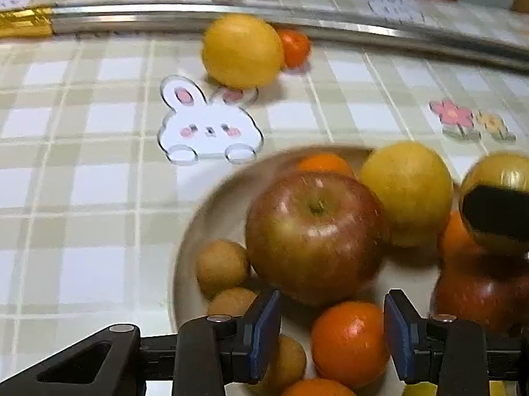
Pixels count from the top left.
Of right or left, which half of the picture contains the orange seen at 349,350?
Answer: Right.
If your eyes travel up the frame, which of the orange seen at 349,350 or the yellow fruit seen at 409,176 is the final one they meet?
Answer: The yellow fruit.
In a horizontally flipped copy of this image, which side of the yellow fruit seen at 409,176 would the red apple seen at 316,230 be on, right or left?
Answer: Right.
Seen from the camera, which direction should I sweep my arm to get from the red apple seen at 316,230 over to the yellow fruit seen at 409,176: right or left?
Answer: Right.
